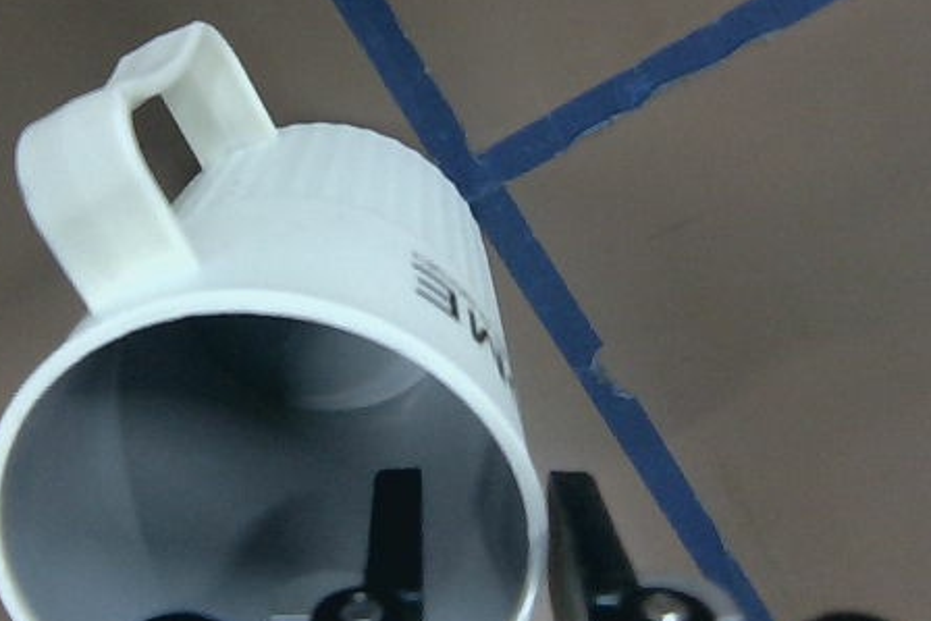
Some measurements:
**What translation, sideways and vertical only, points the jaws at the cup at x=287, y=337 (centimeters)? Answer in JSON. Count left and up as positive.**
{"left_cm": 4.2, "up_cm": 1.4}

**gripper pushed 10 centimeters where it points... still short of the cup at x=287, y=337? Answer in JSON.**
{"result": false}

